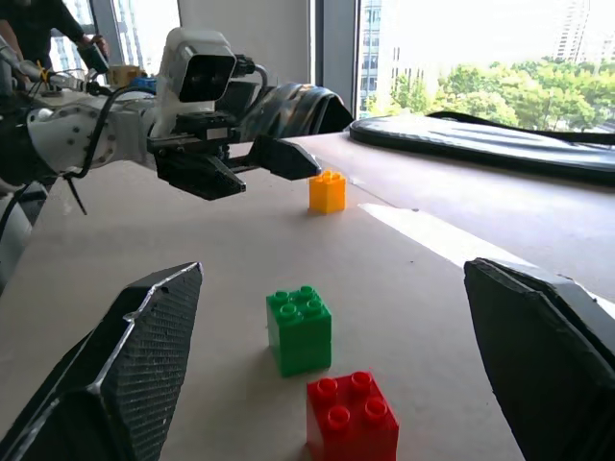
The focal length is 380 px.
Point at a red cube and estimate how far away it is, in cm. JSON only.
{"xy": [353, 426], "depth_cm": 14.8}
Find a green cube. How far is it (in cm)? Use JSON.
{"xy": [298, 314], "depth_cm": 21.3}
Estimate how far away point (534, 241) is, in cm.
35.1
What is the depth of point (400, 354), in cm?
23.0
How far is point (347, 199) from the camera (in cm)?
46.2
